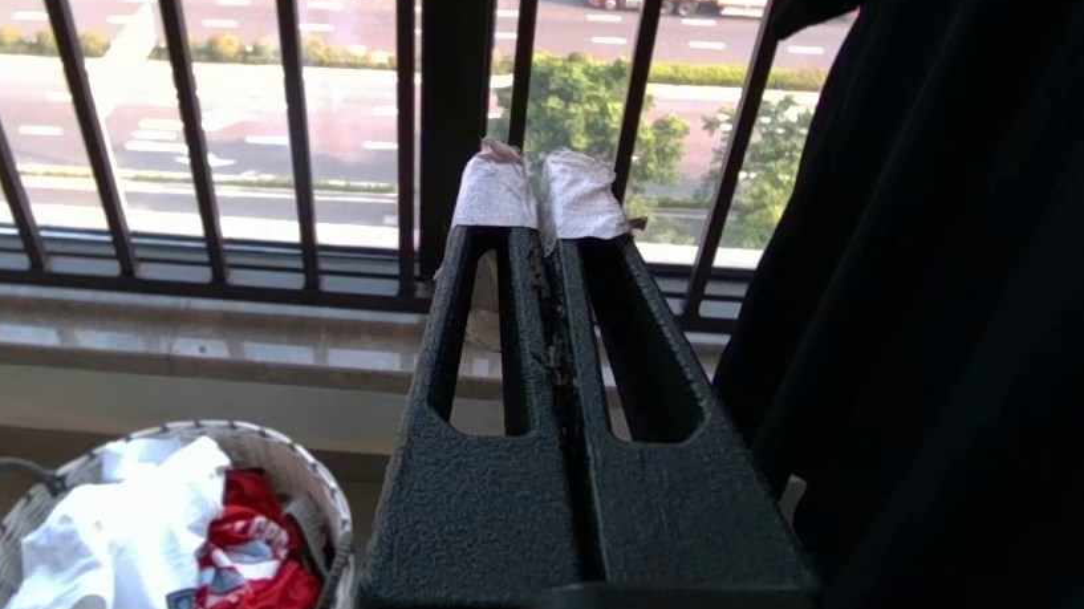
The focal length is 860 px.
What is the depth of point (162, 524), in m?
0.57
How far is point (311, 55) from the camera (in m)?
1.04
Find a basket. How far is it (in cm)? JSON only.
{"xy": [259, 447], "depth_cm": 68.6}
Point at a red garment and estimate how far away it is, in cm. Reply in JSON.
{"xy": [259, 591], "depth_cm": 58.0}
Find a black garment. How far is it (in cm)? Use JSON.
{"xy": [1014, 361], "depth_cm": 37.2}
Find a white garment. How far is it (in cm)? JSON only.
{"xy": [117, 540], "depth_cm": 54.2}
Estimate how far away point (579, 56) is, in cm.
104.5
